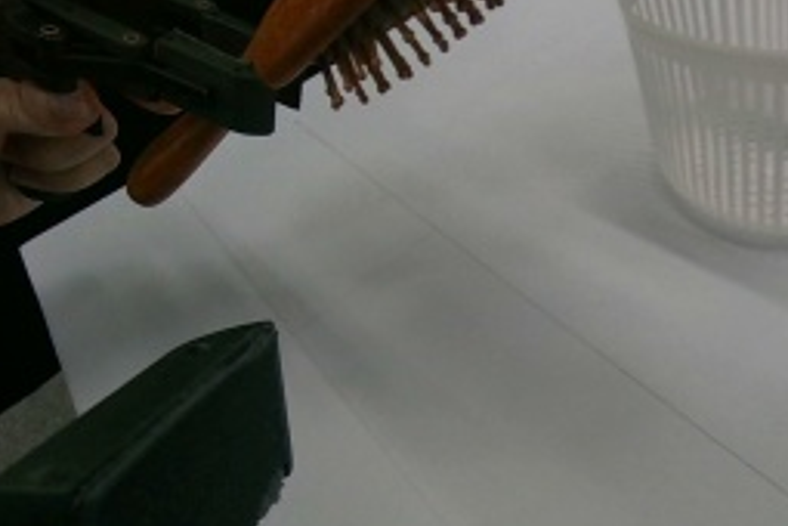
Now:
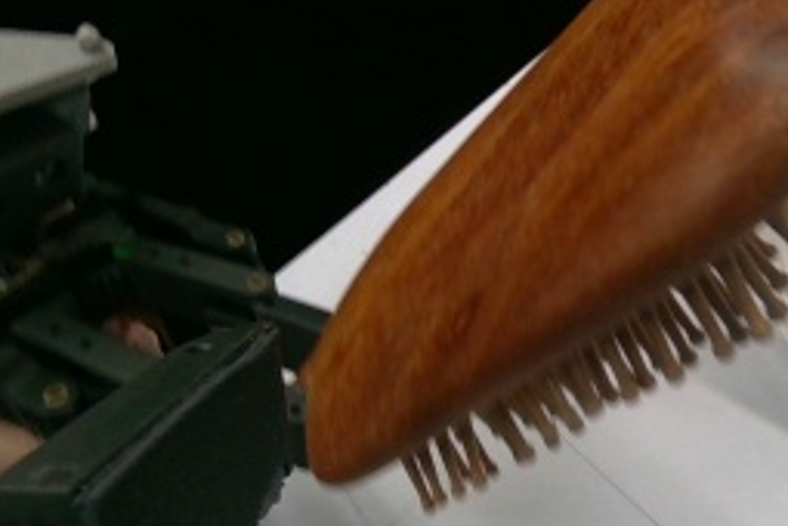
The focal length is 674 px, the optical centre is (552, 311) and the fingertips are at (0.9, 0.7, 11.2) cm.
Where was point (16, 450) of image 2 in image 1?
out of view
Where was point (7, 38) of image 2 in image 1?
out of view
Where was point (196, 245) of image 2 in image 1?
out of view
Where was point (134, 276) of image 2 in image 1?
out of view
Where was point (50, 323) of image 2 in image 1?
out of view
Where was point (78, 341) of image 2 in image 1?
[61, 6]
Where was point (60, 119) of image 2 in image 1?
out of view
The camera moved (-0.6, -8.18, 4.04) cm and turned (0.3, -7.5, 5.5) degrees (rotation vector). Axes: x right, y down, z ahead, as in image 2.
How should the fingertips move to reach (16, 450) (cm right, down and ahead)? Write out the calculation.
Match in image 1: out of view, so can't triangulate
Depth by eye ≈ 19.1 cm
Right of the camera = (x - centre x) · depth / focal length = (16 - 552) · 19.1 / 674 = -15.2 cm
Down from the camera = (y - centre y) · depth / focal length = (450 - 311) · 19.1 / 674 = 3.9 cm
From the fingertips = (right, down, depth) - fingertips = (-15.2, 3.9, 19.1) - (0.9, 0.7, 11.2) = (-16.1, 3.2, 7.9) cm
Between the fingers? no
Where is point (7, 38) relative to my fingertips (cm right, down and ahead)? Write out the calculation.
Match in image 1: out of view, so can't triangulate
Depth by eye ≈ 16.1 cm
Right of the camera = (x - centre x) · depth / focal length = (7 - 552) · 16.1 / 674 = -13.0 cm
Down from the camera = (y - centre y) · depth / focal length = (38 - 311) · 16.1 / 674 = -6.5 cm
From the fingertips = (right, down, depth) - fingertips = (-13.0, -6.5, 16.1) - (0.9, 0.7, 11.2) = (-13.9, -7.2, 4.9) cm
Between the fingers? no
